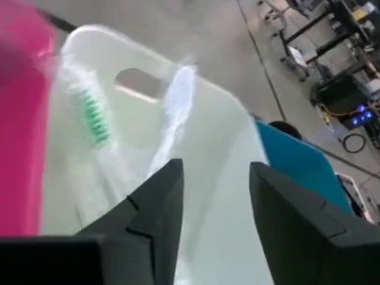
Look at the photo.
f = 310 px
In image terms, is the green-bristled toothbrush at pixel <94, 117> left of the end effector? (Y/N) Y
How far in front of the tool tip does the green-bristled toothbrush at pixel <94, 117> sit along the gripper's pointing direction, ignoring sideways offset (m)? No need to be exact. 0.03m ahead.
